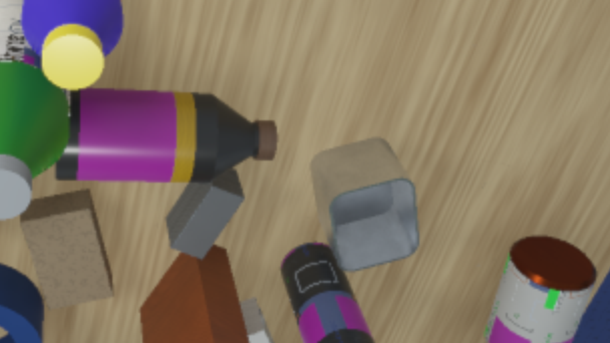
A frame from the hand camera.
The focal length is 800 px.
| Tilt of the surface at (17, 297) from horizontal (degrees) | 90 |
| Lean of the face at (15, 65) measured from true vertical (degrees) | 0 |
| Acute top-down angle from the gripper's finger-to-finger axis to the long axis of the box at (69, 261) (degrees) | 83 |
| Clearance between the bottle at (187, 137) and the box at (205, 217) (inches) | 0.3 |
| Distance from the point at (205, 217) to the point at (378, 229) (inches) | 6.3 |
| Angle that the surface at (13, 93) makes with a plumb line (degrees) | 27 |
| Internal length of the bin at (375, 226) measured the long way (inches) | 3.1 |
